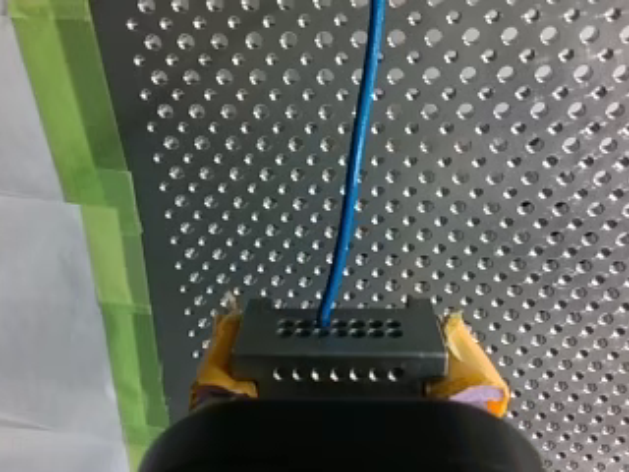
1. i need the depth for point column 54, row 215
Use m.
0.421
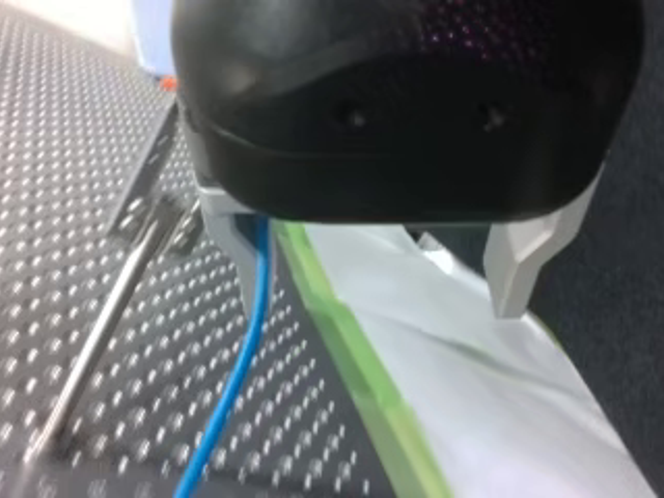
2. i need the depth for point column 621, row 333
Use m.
0.723
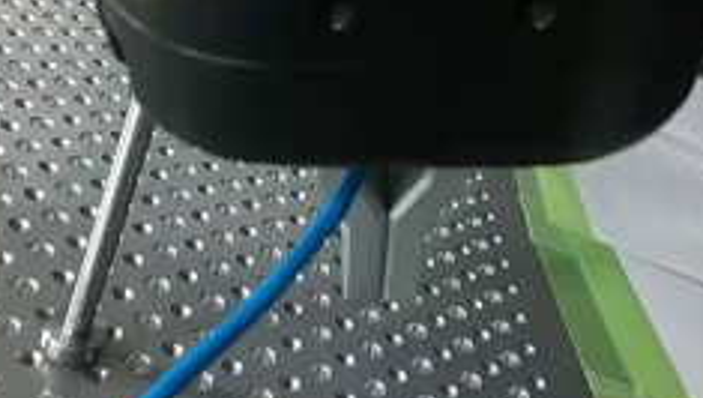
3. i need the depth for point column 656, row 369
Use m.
0.394
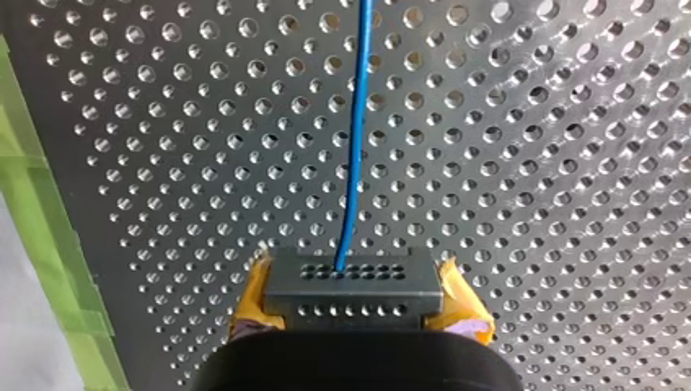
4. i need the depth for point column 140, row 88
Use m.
0.264
